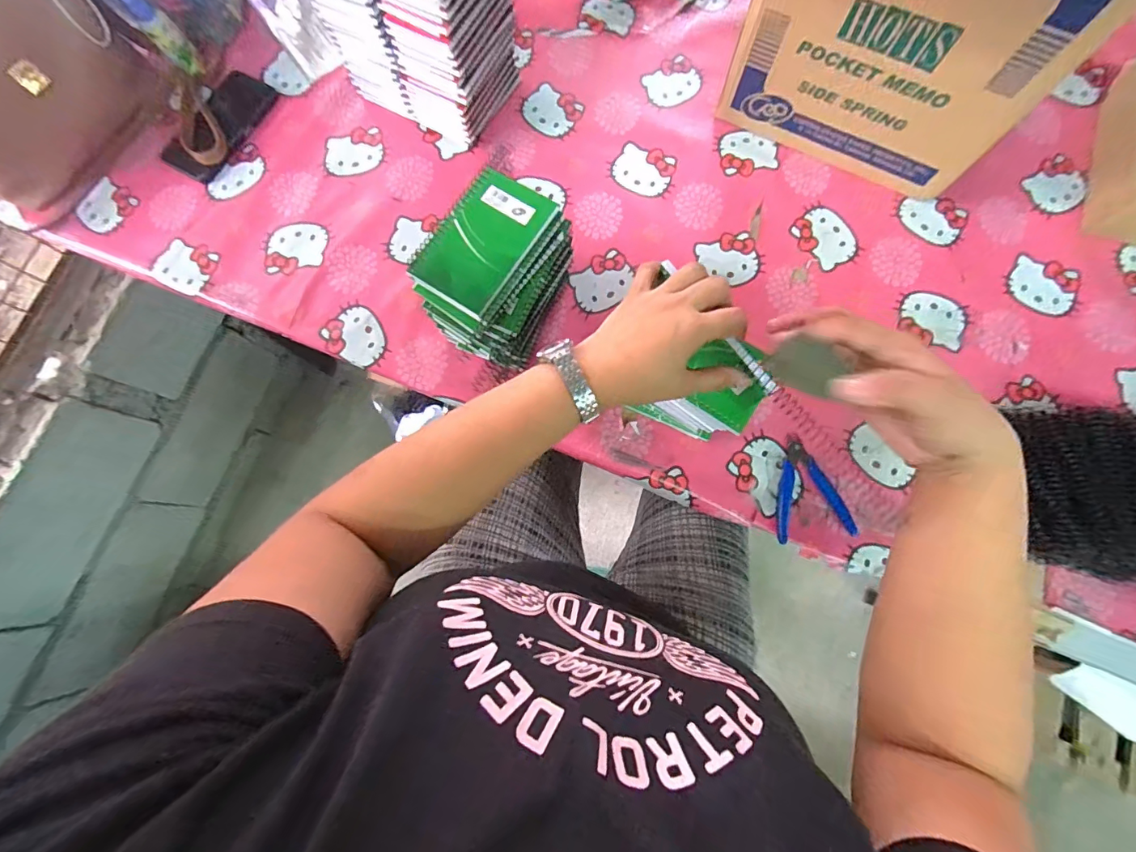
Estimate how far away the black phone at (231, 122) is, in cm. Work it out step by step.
Edges: (259, 79), (182, 173)
Real size across the line of sight ≈ 16.5 cm
Size in pixels = sqrt((259 - 182)^2 + (173 - 79)^2) = 122 px
Focal length ≈ 480 px
Distance from the camera = focal length * real size / size in pixels = 480 * 16.5 / 122 = 64.9 cm
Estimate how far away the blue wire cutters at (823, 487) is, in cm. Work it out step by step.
Edges: (788, 442), (787, 541)
Real size across the line of sight ≈ 11.1 cm
Size in pixels = sqrt((788 - 787)^2 + (541 - 442)^2) = 99 px
Distance from the camera = focal length * real size / size in pixels = 480 * 11.1 / 99 = 53.8 cm
